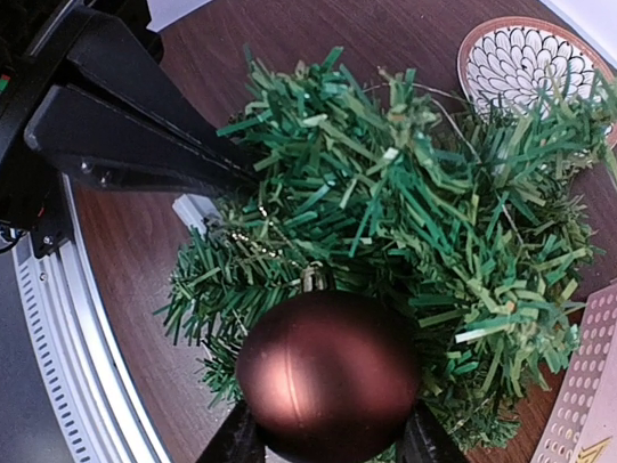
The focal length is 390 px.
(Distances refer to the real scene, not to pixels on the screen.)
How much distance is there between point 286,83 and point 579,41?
0.471 meters

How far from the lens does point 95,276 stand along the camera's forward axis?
400 mm

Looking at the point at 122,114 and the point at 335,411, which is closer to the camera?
the point at 335,411

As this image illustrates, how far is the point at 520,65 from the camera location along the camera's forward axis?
0.383 metres

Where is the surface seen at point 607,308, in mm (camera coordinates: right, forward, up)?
(250, 254, -68)

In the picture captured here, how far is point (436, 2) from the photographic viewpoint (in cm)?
44.3

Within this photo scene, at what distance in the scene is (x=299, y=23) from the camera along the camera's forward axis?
464 millimetres

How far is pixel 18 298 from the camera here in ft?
1.344

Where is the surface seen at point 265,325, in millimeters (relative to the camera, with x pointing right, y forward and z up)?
(-11, 94, -23)

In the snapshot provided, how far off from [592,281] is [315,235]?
34.7cm

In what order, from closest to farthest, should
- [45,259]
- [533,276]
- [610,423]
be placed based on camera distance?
[533,276] → [610,423] → [45,259]

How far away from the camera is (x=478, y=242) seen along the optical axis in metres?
0.078

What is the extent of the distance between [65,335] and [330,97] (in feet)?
1.454

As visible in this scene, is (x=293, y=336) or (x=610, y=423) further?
(x=610, y=423)

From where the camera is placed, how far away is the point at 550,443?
0.259 metres

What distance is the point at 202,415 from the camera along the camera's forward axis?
33.8cm

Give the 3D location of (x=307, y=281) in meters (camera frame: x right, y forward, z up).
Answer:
(0.000, 0.111, -0.014)

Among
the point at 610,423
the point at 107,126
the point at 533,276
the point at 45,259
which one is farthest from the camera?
the point at 45,259

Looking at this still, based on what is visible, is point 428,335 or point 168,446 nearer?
point 428,335

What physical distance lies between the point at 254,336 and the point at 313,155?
0.162ft

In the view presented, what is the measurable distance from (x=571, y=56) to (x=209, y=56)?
1.541ft

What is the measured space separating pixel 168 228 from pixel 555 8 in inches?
24.12

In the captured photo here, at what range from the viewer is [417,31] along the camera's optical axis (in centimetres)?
43.1
